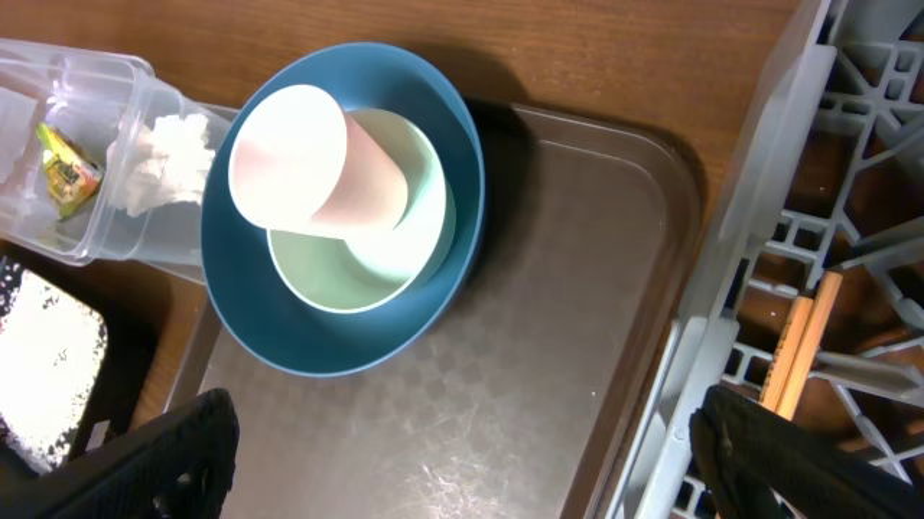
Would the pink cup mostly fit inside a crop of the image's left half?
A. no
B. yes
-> B.
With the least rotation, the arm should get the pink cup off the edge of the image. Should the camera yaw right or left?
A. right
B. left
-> A.
